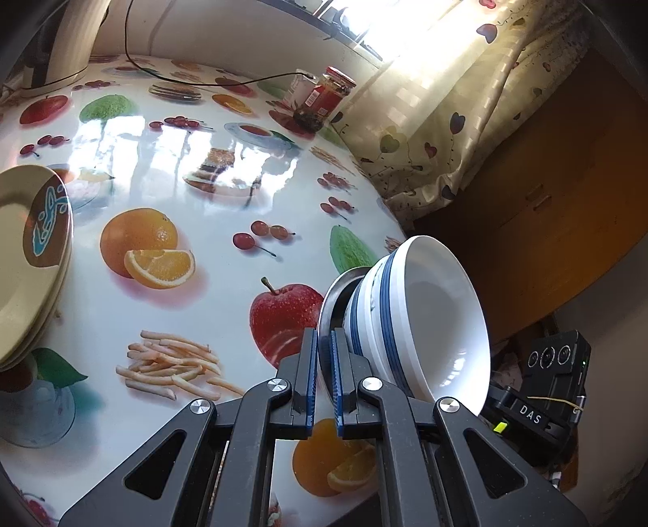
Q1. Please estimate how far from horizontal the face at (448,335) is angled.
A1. ~35°.

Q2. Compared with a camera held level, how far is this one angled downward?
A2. ~40°.

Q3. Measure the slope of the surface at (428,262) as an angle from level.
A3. ~58°.

